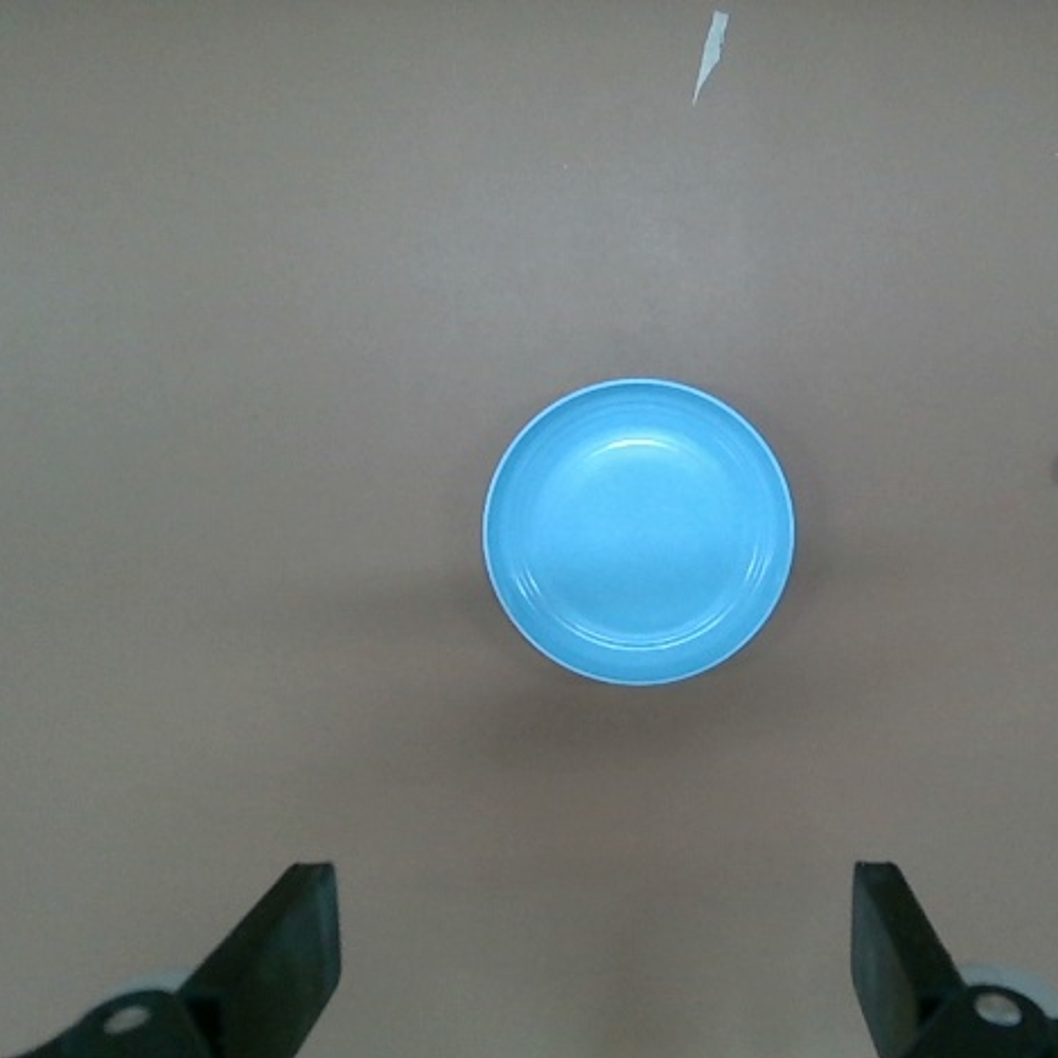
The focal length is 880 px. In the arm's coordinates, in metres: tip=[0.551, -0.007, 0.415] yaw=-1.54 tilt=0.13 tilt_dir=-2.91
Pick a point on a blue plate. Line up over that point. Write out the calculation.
Blue plate: at (639, 533)
Where the gripper would land: (619, 513)
Offset right in the image ≈ 0.013 m
Offset up in the image ≈ -0.013 m
Image right, in the arm's axes = (cos(yaw), sin(yaw)) = (cos(-1.54), sin(-1.54)) = (0.031, -1.000)
Image up, in the arm's axes = (-sin(yaw), cos(yaw)) = (1.000, 0.031)
Move = offset right * image right + offset up * image up = 0.013 * (0.031, -1.000) + (-0.013) * (1.000, 0.031) = (-0.013, -0.013) m
Target = tip + move = (0.551, -0.007) + (-0.013, -0.013) = (0.538, -0.020) m
Length of the move = sqrt((-0.013)^2 + (-0.013)^2) = 0.018 m
Lined up already (within 0.02 m)? 0.018 < 0.02, so yes
